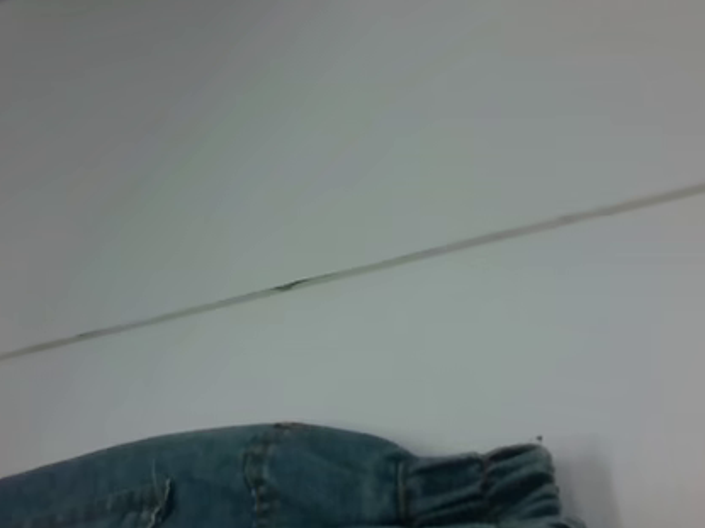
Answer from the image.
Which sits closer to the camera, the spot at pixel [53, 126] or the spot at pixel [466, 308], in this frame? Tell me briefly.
The spot at pixel [466, 308], by the look of it.

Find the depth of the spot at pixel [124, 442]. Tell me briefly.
Looks like 40.1 centimeters.

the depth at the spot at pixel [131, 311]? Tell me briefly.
The camera is 47.6 centimeters from the spot at pixel [131, 311].

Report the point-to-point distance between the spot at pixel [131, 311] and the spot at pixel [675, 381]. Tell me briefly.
Close to 26.3 centimeters.

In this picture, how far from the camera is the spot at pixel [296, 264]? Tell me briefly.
Close to 43.9 centimeters.

